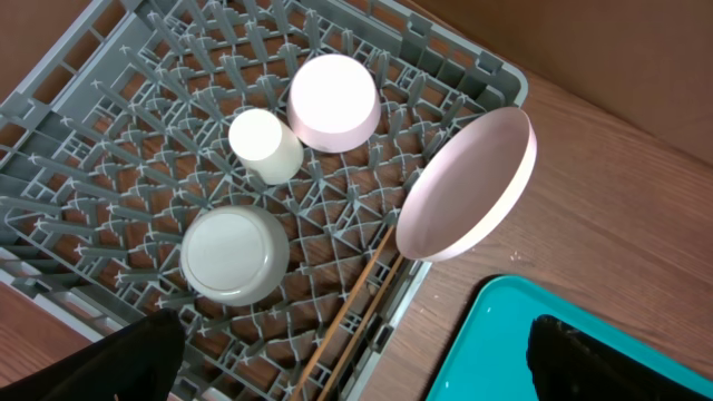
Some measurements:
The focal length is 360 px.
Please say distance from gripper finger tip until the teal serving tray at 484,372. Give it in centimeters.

about 43.2 cm

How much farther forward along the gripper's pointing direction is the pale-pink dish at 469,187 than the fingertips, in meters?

about 0.285 m

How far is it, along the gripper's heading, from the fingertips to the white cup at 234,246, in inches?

about 9.7 in

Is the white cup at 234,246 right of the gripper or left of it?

left

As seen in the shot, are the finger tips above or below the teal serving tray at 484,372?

above

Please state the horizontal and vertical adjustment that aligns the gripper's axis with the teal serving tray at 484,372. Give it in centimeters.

right 15.9 cm, down 32.1 cm

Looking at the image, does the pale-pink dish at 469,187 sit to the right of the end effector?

yes

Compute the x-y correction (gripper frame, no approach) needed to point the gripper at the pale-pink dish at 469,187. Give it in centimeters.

right 12.0 cm, down 8.5 cm

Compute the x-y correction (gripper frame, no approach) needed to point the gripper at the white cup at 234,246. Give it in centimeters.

left 12.8 cm, down 13.6 cm

